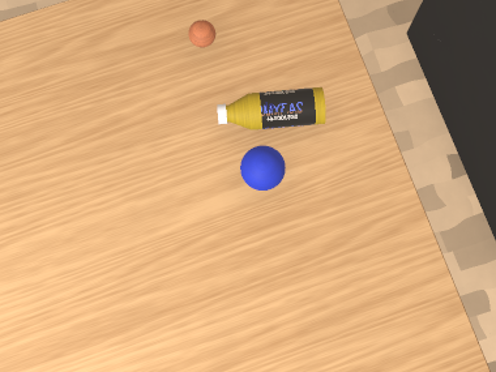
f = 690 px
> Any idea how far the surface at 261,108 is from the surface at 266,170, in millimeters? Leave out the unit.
95
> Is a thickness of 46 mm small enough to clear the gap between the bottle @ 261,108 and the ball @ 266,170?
No
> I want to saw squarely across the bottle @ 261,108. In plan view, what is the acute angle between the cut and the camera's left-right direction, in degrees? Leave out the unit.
90
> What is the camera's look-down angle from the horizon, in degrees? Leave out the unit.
79
